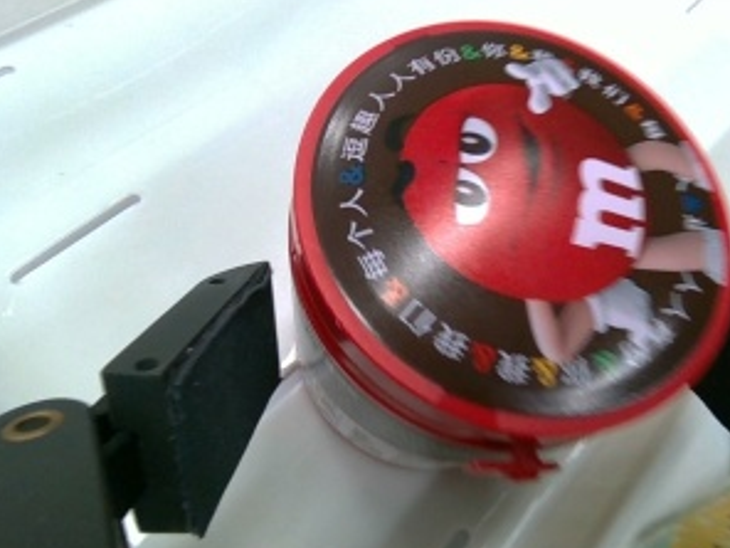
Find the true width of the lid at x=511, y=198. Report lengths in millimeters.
62

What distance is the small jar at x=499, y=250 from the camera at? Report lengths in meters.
0.070

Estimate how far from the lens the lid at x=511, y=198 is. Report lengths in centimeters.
7.3

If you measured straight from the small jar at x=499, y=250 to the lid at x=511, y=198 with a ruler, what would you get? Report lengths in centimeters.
0.8

